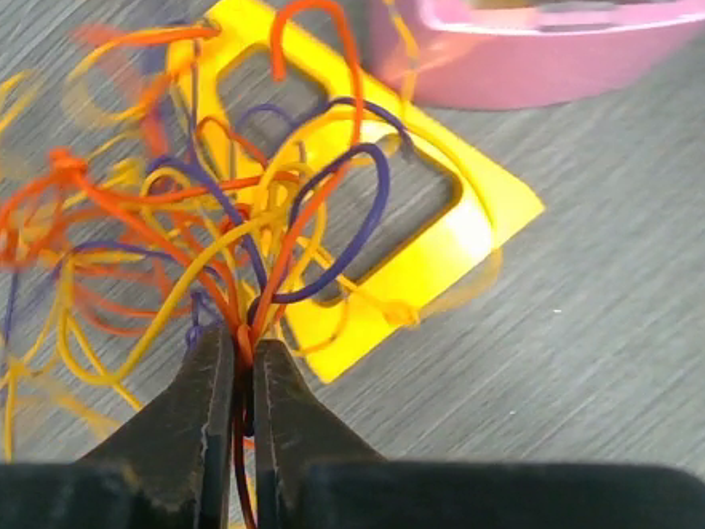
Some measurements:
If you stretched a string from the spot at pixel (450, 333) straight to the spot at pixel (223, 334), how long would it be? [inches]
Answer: approx. 5.3 inches
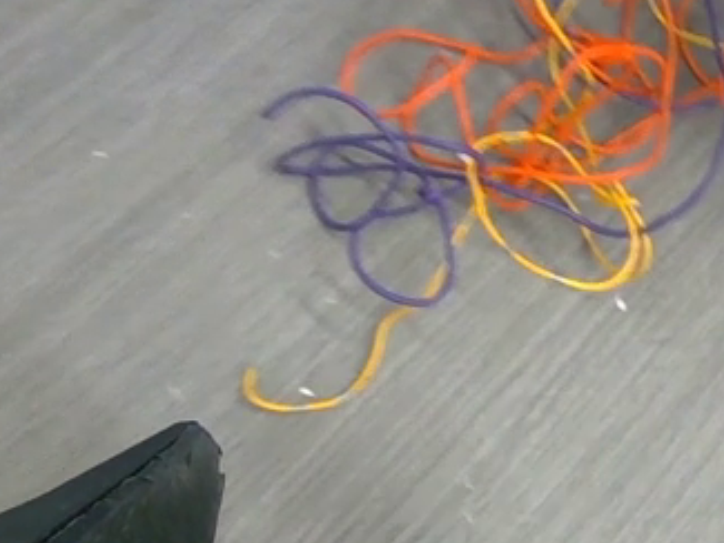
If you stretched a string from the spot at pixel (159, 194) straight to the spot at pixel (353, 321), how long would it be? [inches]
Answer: approx. 2.3 inches
